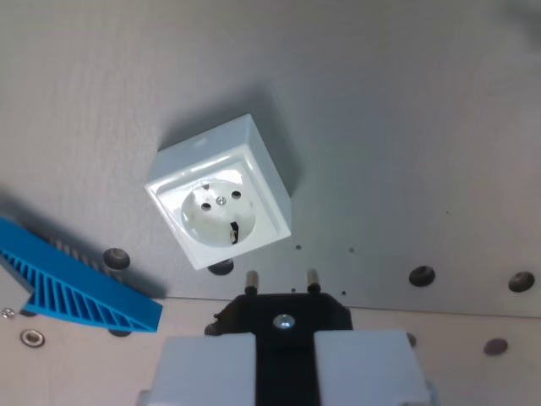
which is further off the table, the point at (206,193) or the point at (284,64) the point at (206,193)
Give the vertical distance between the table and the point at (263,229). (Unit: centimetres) 5.0 cm
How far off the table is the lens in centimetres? 28.8 cm
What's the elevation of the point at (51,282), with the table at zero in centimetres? 2.8 cm
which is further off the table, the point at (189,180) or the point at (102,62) the point at (189,180)
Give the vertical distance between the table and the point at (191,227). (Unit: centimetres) 4.8 cm
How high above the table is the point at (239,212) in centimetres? 3.6 cm
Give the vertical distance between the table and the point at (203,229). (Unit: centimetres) 4.3 cm
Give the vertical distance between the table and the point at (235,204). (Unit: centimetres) 3.4 cm
